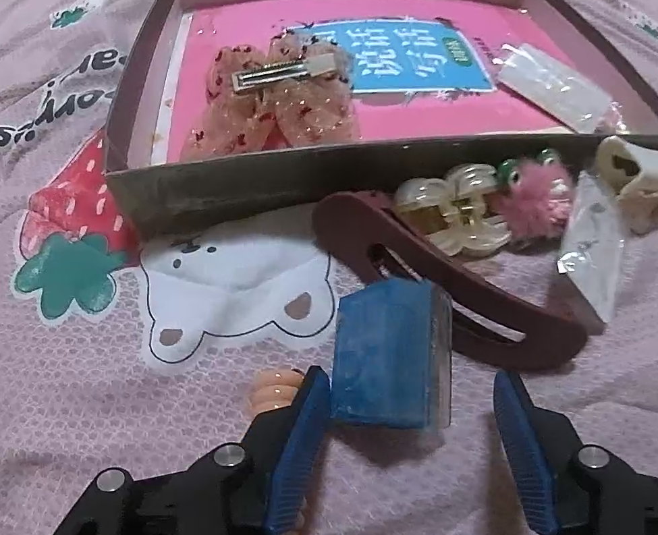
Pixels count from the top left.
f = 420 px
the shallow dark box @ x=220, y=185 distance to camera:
15.0 cm
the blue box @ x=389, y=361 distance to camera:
10.7 cm
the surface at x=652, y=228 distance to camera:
17.1 cm
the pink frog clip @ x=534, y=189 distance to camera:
14.9 cm
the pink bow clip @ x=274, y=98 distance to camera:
17.4 cm
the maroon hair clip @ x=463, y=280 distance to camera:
12.7 cm
